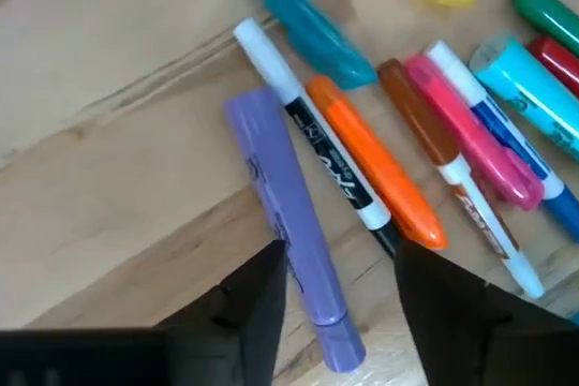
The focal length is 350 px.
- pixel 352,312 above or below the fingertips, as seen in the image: Below.
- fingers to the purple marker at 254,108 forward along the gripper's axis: 19 millimetres.
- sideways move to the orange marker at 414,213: 31 millimetres right.
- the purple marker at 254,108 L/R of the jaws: Left.
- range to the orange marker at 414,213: 138 millimetres.
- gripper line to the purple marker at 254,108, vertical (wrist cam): 42 millimetres up.
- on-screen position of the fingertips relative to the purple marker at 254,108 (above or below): Below.
